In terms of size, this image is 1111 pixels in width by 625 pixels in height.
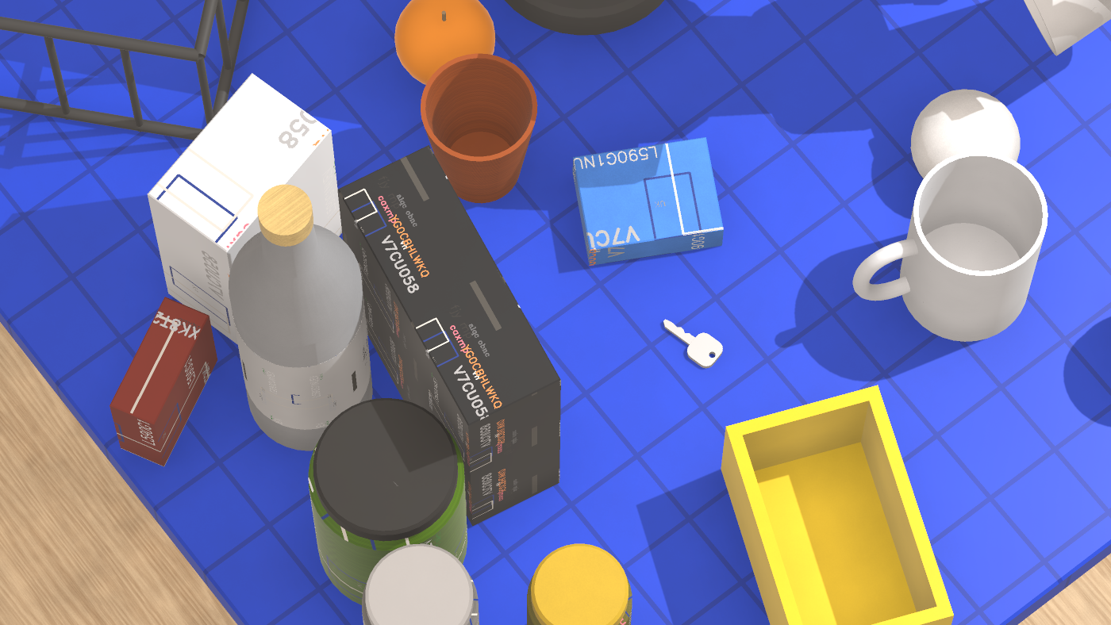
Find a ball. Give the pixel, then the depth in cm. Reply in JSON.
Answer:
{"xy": [962, 128], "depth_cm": 282.7}

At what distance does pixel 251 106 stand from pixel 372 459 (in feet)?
0.733

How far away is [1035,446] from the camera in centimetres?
282.7

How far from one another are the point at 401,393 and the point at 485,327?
0.611 ft

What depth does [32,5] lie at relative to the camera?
2.925 metres

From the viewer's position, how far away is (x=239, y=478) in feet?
9.244

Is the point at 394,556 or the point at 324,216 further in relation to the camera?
the point at 324,216

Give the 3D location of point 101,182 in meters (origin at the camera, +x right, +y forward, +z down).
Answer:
(-0.280, 2.884, -0.081)

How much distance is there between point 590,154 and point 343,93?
159 millimetres

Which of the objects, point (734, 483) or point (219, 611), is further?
point (219, 611)

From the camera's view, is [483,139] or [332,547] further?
[483,139]

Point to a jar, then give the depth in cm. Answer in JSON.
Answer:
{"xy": [384, 488], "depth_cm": 266.1}

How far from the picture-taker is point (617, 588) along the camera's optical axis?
265.7cm

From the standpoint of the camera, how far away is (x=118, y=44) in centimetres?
277.0

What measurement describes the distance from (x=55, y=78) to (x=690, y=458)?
0.449 metres

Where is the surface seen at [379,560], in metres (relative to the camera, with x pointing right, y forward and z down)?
(-0.101, 2.688, 0.143)

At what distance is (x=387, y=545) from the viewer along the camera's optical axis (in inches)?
105.04

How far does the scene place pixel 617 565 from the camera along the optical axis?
8.733ft

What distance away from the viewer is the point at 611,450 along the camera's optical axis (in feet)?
9.267
